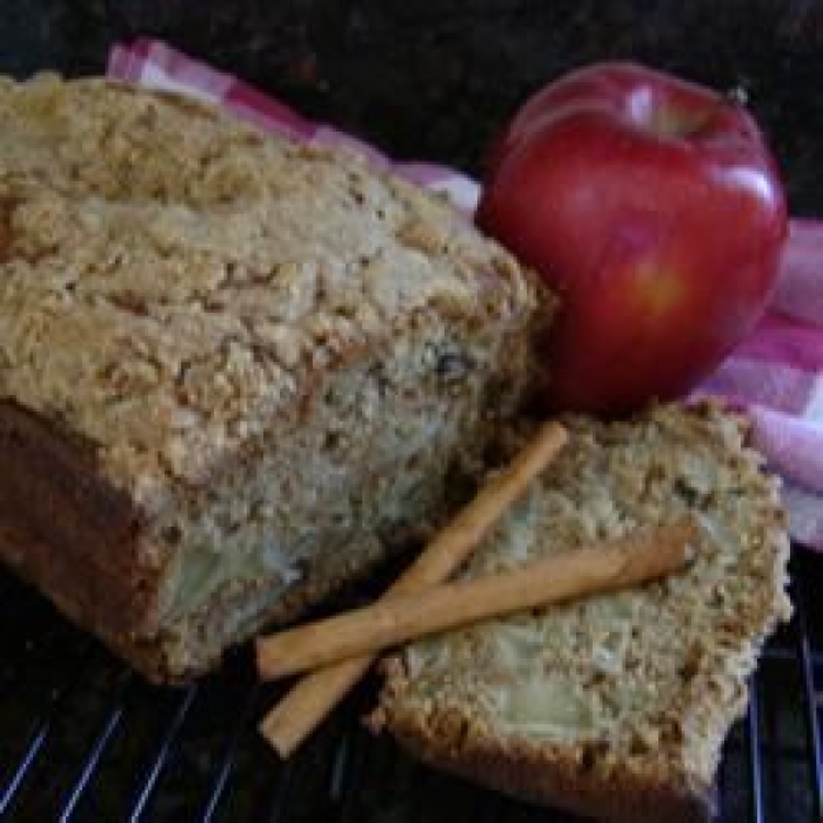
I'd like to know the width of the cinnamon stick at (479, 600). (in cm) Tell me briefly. The true width of the cinnamon stick at (479, 600) is 0.7 cm.
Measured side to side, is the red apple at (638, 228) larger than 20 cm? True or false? false
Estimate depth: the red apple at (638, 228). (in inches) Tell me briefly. From the lens, the red apple at (638, 228) is about 21.2 in away.
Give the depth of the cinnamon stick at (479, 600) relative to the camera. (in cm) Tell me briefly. The distance from the camera to the cinnamon stick at (479, 600) is 49.4 cm.
